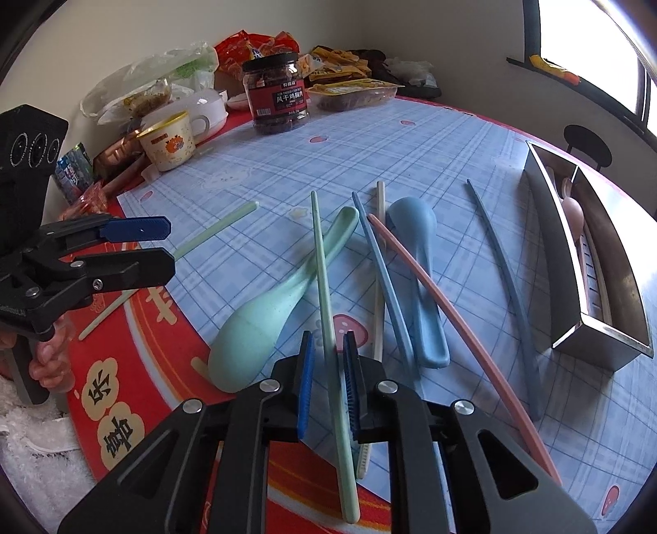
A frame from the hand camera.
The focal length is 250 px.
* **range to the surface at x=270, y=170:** 27.6 cm.
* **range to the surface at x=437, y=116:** 38.3 cm.
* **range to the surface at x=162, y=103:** 33.8 cm.
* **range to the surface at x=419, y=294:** 14.1 cm.
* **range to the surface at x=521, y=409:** 8.4 cm.
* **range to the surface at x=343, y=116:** 39.7 cm.
